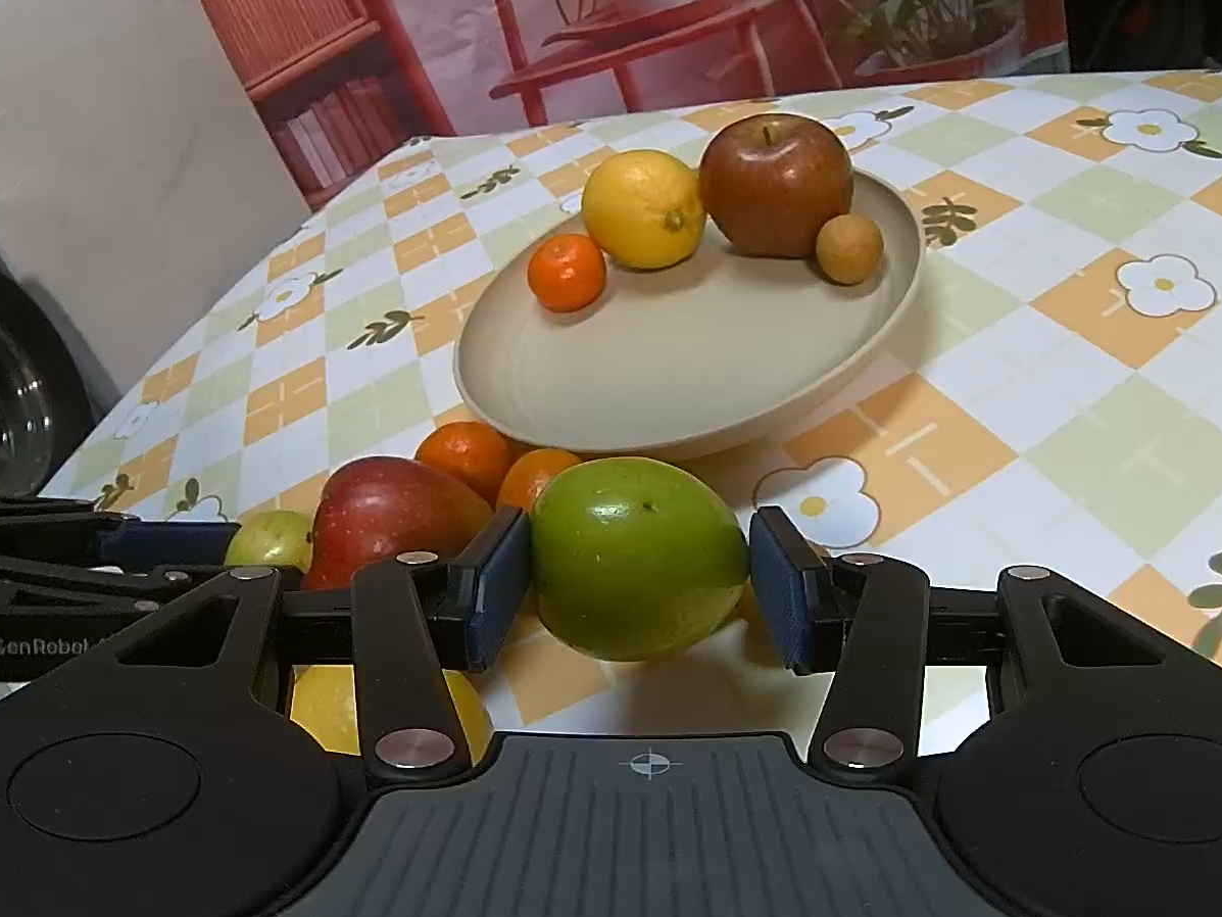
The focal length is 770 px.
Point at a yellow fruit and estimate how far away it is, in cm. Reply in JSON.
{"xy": [638, 205], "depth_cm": 32.6}
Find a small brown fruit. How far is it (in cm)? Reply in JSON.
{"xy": [848, 243], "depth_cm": 28.8}
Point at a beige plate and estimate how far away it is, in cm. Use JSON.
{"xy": [689, 357], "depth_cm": 29.8}
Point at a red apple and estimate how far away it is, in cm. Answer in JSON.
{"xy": [378, 505], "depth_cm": 19.5}
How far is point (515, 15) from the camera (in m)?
0.877
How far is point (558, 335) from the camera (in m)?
0.340
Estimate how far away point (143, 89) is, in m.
1.003
